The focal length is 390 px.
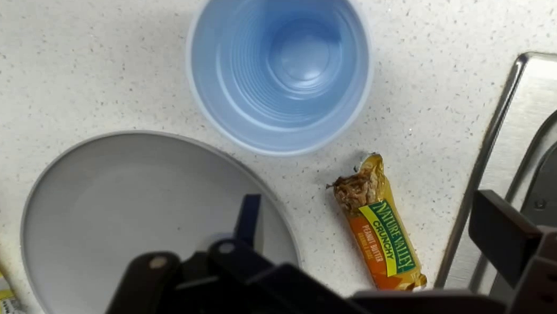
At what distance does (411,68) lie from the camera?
0.289m

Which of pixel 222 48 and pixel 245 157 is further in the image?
pixel 245 157

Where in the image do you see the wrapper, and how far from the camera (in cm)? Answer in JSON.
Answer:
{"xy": [384, 237], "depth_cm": 30.2}

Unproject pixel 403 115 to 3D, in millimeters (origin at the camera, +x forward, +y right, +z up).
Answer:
(299, 98, 32)

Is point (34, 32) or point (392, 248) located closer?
point (392, 248)

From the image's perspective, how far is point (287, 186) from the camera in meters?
0.331

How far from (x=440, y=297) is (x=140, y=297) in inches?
2.79

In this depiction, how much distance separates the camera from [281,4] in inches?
9.38

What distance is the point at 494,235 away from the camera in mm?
138

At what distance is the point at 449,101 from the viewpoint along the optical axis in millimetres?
291

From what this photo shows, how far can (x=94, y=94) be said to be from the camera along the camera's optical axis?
0.334 metres

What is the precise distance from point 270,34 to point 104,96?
15.4 centimetres

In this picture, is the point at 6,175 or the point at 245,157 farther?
the point at 6,175

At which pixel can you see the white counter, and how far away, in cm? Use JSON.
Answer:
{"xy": [83, 67], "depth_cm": 32.9}

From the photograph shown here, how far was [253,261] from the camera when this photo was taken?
10.5cm

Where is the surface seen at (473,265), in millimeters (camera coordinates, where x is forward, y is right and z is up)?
(324, 167, -93)

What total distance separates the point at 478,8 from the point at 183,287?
10.81 inches

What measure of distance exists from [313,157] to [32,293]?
0.326m

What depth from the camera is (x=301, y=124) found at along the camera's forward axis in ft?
0.760
